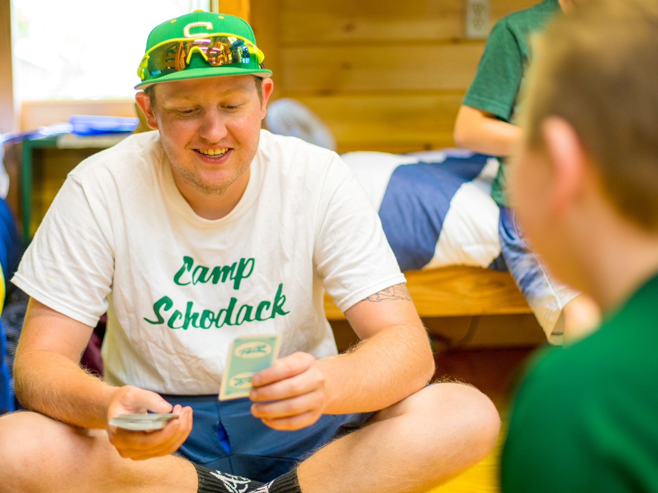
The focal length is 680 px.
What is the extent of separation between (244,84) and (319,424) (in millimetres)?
621

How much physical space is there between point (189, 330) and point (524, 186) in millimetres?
773

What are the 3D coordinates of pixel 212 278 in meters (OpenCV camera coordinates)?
(-0.21, 0.06, 1.21)

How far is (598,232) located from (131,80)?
2.70 m

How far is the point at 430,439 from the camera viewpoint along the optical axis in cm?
108

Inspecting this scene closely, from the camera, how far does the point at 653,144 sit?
0.47 metres

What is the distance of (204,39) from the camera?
1121mm

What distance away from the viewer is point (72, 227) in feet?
3.78

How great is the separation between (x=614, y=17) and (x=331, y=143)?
1.84m

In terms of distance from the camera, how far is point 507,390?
83.0 inches

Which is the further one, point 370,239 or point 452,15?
point 452,15

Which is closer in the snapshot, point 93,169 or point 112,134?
point 93,169

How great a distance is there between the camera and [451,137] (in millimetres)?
2830

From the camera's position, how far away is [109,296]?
126 cm

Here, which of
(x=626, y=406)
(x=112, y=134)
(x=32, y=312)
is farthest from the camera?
(x=112, y=134)

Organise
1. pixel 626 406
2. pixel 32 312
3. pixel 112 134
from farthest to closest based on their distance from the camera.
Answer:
pixel 112 134 → pixel 32 312 → pixel 626 406

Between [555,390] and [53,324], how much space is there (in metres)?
0.88

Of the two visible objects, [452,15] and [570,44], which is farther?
[452,15]

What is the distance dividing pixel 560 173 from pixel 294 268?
0.77 m

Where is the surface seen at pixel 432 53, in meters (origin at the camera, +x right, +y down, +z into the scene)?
(0.41, -0.77, 2.76)

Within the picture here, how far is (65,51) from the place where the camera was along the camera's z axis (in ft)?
9.21

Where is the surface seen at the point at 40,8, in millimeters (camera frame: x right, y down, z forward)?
(-1191, -986, 2754)

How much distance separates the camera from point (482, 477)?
1538 mm
